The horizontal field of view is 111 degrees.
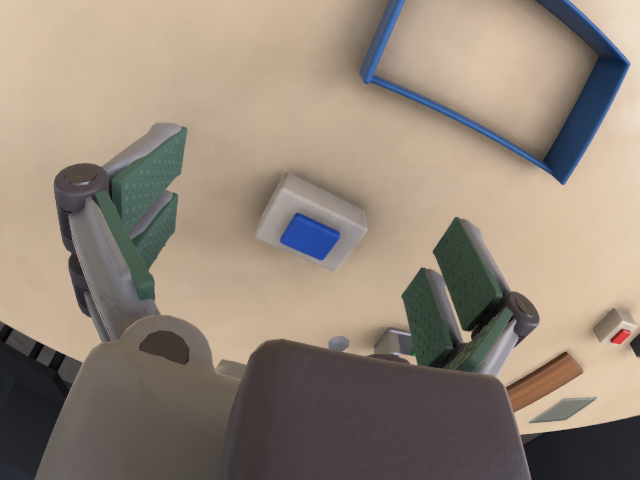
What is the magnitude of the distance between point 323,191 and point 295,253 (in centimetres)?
3.7

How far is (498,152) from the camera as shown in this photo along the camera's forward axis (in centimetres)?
15.8

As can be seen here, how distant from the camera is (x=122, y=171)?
78 mm

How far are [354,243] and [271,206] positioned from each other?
4.7 centimetres

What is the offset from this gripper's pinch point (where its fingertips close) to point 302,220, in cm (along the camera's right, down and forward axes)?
(-0.4, -0.2, 2.4)

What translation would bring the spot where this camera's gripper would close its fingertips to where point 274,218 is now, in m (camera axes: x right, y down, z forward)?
(-0.019, -0.004, 0.030)

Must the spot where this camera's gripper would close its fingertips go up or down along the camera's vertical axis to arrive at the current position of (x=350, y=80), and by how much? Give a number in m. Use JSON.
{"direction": "up", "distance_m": 0.067}

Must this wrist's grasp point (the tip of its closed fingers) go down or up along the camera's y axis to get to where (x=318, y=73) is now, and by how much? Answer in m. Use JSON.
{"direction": "up", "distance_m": 0.070}

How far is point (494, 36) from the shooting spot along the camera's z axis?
122 millimetres

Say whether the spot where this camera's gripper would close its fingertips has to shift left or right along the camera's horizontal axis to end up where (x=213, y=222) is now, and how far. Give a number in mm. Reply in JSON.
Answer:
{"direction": "left", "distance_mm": 60}

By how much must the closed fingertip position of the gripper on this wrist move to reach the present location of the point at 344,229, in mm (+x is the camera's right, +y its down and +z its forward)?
(17, 2, 32)

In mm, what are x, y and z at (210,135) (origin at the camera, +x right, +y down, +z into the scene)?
(-57, -54, 159)

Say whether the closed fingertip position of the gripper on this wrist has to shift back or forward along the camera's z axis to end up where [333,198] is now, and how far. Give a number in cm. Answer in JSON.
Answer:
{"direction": "forward", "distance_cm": 3.8}

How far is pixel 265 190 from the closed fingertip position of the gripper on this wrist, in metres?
0.05

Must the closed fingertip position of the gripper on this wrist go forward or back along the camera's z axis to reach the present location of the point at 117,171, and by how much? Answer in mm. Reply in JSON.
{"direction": "back", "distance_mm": 55}

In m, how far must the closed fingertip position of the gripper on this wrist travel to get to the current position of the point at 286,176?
0.04

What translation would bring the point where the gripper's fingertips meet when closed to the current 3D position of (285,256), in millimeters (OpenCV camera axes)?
(-17, 18, 71)

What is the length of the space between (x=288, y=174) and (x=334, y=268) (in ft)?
0.19

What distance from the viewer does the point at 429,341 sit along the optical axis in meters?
0.12

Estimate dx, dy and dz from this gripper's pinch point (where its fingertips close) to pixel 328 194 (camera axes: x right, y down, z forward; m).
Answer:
(0.009, -0.017, 0.039)
